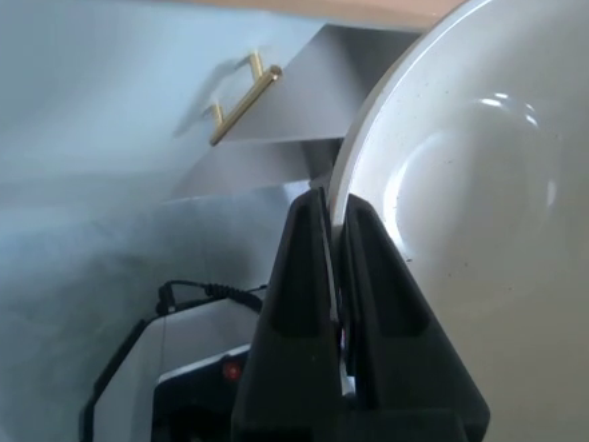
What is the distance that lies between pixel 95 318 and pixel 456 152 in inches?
33.75

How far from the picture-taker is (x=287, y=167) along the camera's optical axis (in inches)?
40.39

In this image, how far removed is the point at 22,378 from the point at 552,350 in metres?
0.884

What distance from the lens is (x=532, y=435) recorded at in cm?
14.6

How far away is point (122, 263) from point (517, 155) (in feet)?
2.830

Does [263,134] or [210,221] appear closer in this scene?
[263,134]

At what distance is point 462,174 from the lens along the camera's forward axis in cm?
16.4

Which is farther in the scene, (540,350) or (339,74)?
(339,74)

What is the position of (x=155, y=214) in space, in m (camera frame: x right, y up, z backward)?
(-0.302, 0.014, -0.953)

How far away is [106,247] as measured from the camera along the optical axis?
888 mm

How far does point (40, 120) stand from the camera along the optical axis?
322 mm

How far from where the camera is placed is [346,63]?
30.60 inches

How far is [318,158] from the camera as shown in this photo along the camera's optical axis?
1.025 meters

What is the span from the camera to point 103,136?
389 millimetres

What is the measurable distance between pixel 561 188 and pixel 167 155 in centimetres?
43.4

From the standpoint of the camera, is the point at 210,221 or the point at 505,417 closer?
the point at 505,417

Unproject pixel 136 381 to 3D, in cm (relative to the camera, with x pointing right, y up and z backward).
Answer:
(-23.4, -23.9, -64.3)

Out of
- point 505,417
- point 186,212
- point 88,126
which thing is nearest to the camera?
point 505,417

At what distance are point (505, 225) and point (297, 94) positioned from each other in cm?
58.2

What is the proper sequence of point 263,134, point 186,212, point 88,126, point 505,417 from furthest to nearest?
point 186,212 > point 263,134 > point 88,126 > point 505,417

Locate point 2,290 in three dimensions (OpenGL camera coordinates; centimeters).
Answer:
(-52.9, -12.6, -78.3)

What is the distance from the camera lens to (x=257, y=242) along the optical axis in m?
1.071

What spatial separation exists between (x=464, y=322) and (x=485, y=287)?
17 mm
